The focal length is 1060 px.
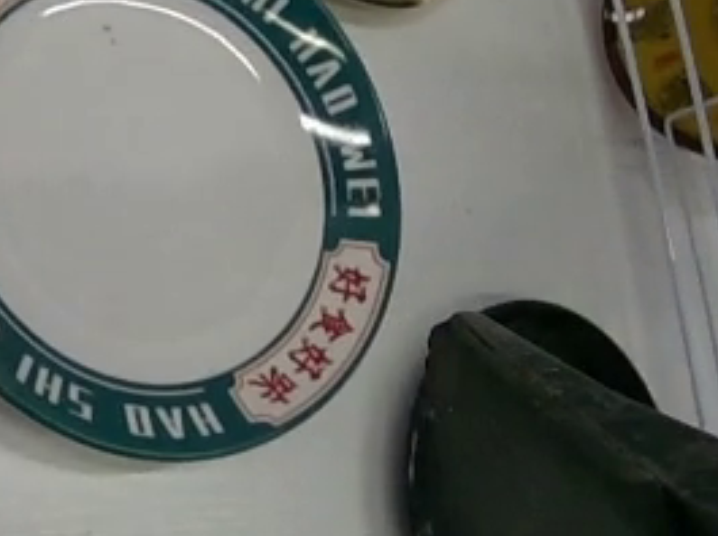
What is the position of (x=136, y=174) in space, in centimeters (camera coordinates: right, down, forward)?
(-7.7, -3.2, 36.1)

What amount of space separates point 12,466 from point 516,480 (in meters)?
0.233

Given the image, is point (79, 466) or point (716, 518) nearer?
point (716, 518)

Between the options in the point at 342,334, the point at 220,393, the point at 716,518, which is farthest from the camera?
the point at 342,334

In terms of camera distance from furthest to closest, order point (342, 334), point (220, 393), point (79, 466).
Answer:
point (342, 334) → point (220, 393) → point (79, 466)

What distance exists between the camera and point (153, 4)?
1.240ft

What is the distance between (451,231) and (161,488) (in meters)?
0.172

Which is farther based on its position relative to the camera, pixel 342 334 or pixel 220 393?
pixel 342 334

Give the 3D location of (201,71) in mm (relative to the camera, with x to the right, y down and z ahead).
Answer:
(-58, -73, 387)

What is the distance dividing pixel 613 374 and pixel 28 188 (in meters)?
0.264

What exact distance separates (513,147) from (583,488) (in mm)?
396

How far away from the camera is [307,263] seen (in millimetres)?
395

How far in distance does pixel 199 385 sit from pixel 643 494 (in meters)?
0.275

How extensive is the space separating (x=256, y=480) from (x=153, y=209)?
0.328ft

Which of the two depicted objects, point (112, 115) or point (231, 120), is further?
point (231, 120)

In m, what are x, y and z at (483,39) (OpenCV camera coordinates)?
(0.055, -0.104, 0.489)

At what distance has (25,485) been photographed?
0.317m

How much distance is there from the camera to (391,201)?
40.8 centimetres

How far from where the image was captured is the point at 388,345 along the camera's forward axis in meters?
0.419

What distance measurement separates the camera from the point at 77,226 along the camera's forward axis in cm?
34.3

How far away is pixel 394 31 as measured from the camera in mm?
455

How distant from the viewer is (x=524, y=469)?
11.8 cm

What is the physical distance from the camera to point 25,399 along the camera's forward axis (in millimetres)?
302
